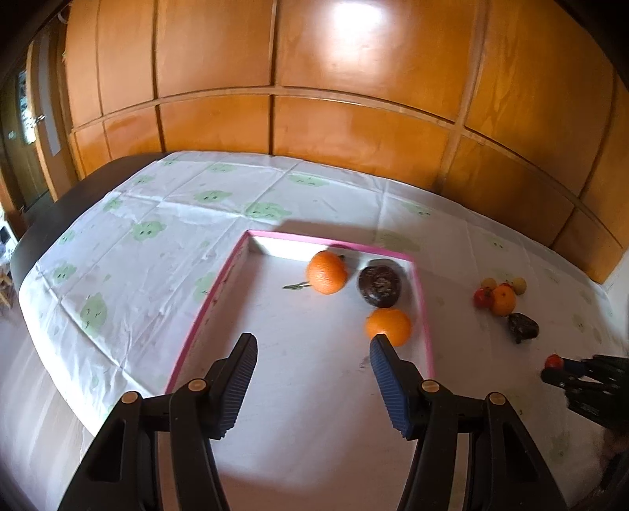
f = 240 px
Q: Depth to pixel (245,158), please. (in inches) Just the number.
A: 18.2
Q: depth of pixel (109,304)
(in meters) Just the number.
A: 0.202
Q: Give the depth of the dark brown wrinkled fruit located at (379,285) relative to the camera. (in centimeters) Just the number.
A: 21.9
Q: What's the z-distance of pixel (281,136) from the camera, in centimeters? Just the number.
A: 46.7
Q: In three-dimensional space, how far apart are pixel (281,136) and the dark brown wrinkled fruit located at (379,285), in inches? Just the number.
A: 16.6
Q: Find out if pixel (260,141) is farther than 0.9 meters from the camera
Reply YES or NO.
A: NO.
